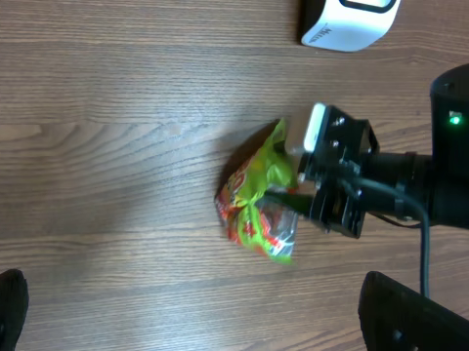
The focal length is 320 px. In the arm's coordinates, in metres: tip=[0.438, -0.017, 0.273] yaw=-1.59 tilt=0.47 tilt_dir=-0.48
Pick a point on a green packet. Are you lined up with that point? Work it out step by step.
Green packet: at (259, 220)
Where the gripper would land: (137, 195)
Offset right in the image ~ 0.125 m
Offset up in the image ~ -0.023 m
Image right, in the arm's axes = (cos(yaw), sin(yaw)) = (cos(-1.59), sin(-1.59)) = (-0.019, -1.000)
Image up, in the arm's axes = (-sin(yaw), cos(yaw)) = (1.000, -0.019)
Move = offset right * image right + offset up * image up = 0.125 * (-0.019, -1.000) + (-0.023) * (1.000, -0.019) = (-0.025, -0.125) m
Target = tip + move = (0.438, -0.017) + (-0.025, -0.125) = (0.413, -0.142) m
Distance to move = sqrt((-0.025)**2 + (-0.125)**2) = 0.127 m
Lined up (within 0.02 m)? 0.127 >= 0.02, so no
